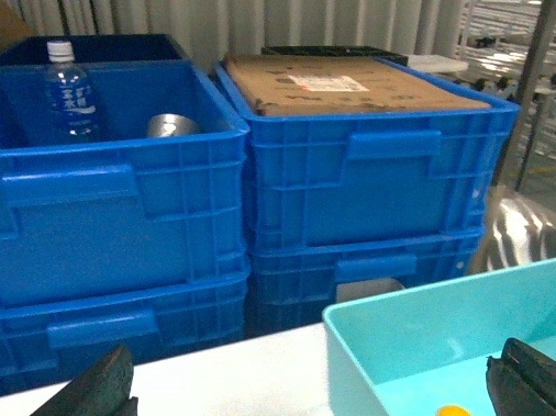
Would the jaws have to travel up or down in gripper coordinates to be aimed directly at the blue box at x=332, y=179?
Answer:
Down
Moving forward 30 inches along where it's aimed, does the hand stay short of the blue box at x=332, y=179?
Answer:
Nope
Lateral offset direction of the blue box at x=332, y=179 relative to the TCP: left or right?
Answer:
Right
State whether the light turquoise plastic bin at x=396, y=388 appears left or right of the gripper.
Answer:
Right
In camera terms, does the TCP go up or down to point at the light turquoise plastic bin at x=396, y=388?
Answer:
Down
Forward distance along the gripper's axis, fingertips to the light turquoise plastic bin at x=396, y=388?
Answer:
8.3 inches
